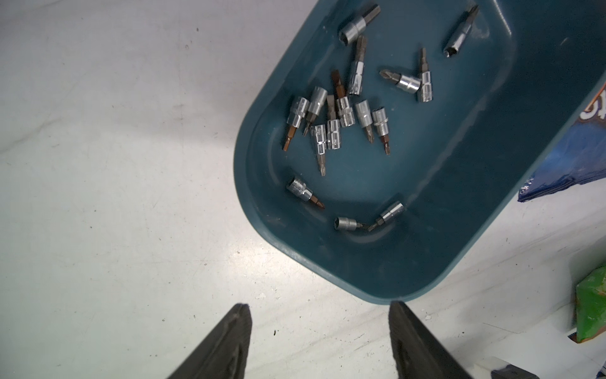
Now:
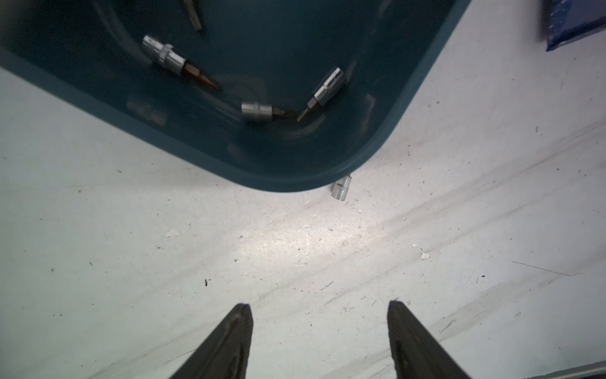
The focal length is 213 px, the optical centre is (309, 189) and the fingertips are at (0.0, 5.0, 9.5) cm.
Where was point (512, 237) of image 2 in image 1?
[484, 306]
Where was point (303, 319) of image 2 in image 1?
[336, 361]
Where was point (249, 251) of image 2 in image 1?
[311, 310]
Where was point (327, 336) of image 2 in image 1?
[350, 374]
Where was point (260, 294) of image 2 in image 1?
[311, 342]
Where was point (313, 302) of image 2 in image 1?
[346, 349]
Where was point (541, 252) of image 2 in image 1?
[501, 317]
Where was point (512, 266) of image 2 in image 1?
[482, 326]
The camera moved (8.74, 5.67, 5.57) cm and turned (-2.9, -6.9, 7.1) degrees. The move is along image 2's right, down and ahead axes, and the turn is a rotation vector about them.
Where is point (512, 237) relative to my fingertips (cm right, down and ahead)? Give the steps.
Match in image 1: (484, 306)
Lens distortion: small, but non-square pixels can throw off triangulation
Depth ≈ 19.6 cm
Right of the camera ≈ 18.8 cm
Down from the camera ≈ 4.2 cm
Offset = (right, down, depth) - fingertips = (18.8, 4.2, 19.6) - (0.0, 5.0, 9.5) = (18.8, -0.8, 10.1) cm
Would closing now pinch that exact spot? no
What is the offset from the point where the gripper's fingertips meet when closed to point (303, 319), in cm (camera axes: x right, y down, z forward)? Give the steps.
Match in image 1: (336, 361)
Lens distortion: small
Corrected for the turn = (336, 361) rotated by (2.9, 6.9, -7.1) degrees = (381, 342)
Shift in x = 381 - 303 = 78 px
Pixels from centre = 381 - 309 = 72 px
Depth = (focal length * move right - pixels from centre * move ahead) / shift = (213 * 8.74 - 72 * 5.57) / 78 = (1861.62 - 401.04) / 78 = 1460.58 / 78 = 18.7 cm
Right of the camera ≈ -0.5 cm
Down from the camera ≈ 10.7 cm
Offset = (right, down, depth) - fingertips = (-0.5, 10.7, 18.7) - (0.0, 5.0, 9.5) = (-0.5, 5.7, 9.2) cm
Would closing now pinch that exact spot? no
